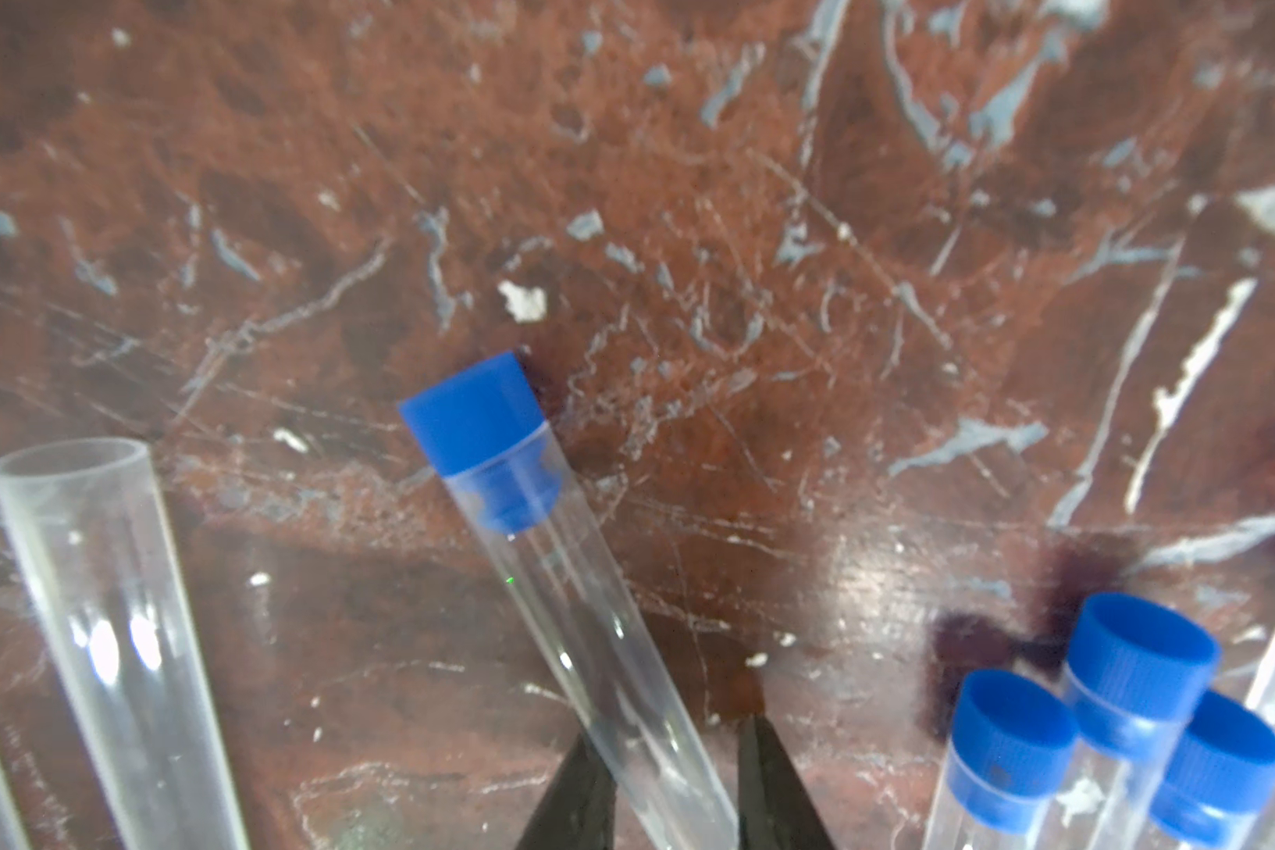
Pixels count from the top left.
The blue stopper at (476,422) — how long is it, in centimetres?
Roughly 2.3 centimetres.
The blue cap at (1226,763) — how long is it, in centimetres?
Roughly 2.1 centimetres.
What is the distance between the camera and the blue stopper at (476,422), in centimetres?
Roughly 7.1 centimetres.
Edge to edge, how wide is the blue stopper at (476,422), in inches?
Roughly 0.6 inches.
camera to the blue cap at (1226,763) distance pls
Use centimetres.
Roughly 7.7 centimetres.
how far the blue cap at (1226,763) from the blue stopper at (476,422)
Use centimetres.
Roughly 11.8 centimetres.
